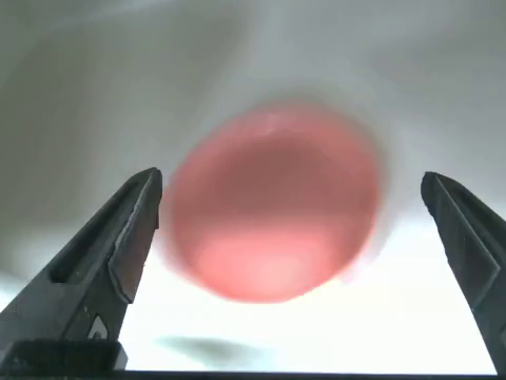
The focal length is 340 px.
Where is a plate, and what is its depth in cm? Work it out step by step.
Location: (275, 201)
Endpoints: (196, 281), (352, 125)
Size in the image = √((352 − 196)² + (281 − 125)²) = 221 px
True size ≈ 19.3 cm
Depth = focal length × true size / size in the image = 340 × 19.3 / 221 = 29.7 cm
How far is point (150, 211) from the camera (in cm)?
11.0
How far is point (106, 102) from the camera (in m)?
0.466
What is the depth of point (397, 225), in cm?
24.7
